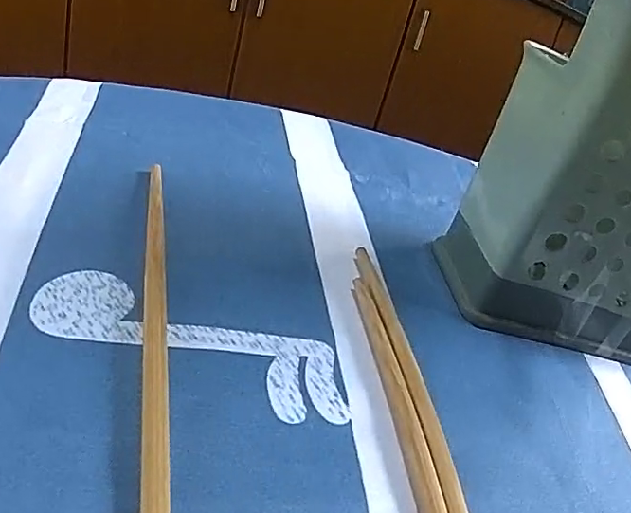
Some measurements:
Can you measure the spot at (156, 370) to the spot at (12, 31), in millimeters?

~1276 millimeters

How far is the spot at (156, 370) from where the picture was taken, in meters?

~0.154 meters

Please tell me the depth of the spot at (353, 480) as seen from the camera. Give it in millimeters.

~152 millimeters

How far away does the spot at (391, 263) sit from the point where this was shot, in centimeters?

~25.0 centimeters

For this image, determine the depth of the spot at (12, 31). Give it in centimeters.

~112.9 centimeters

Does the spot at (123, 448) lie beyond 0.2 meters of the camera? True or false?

false

